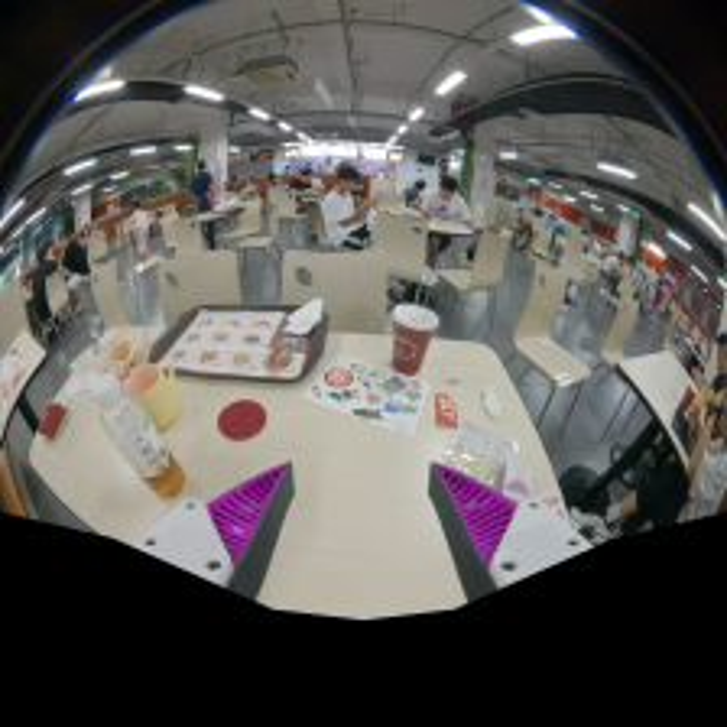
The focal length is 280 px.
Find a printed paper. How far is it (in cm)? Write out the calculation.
Position in the image: (368, 391)
Edge pixels: (318, 378), (420, 409)
Apparent size = sqrt((420 - 318)^2 + (409 - 378)^2) = 107 px
Physical size ≈ 20.7 cm
Distance from the camera = focal length * physical size / apparent size = 280 * 20.7 / 107 = 54.2 cm
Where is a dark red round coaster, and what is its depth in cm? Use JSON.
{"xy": [245, 420], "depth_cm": 45.2}
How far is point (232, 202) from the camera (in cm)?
254.3
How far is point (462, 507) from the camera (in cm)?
10.3
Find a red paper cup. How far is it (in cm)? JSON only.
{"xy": [413, 339], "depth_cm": 52.6}
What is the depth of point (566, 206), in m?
5.132
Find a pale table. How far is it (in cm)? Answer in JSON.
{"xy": [342, 488], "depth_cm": 37.5}
